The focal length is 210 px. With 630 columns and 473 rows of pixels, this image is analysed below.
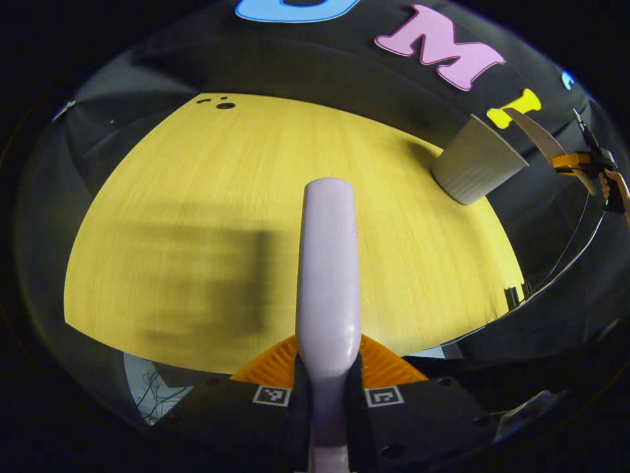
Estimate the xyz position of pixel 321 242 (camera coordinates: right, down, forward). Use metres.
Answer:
(0.004, 0.004, 0.125)

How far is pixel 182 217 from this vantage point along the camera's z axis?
231 millimetres

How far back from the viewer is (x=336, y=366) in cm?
9.1

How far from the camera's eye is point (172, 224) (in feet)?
0.729

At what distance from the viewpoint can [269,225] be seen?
0.868 ft

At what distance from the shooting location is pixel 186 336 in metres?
0.164

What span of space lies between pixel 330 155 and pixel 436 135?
536mm

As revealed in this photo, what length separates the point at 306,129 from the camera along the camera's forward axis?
1.398 feet

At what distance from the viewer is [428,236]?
356mm

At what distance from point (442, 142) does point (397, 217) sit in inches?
23.48

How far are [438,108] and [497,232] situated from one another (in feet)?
1.663

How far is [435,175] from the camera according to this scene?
0.506 m

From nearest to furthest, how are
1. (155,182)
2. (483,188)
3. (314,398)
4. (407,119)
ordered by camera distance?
1. (314,398)
2. (155,182)
3. (483,188)
4. (407,119)

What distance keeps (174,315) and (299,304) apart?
161 mm

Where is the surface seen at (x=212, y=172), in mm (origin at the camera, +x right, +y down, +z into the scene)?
(-159, -112, 284)

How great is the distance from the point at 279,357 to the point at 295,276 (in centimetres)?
14.0

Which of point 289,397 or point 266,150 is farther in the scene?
point 266,150

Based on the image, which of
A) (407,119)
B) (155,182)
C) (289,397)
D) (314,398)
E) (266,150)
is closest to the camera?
(289,397)

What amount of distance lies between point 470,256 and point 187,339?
53.0 centimetres

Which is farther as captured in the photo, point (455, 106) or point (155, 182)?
point (455, 106)

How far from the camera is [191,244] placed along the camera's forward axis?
0.218 meters

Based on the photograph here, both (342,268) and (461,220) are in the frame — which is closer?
(342,268)

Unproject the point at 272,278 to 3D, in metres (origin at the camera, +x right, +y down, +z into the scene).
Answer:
(-0.049, 0.054, 0.229)
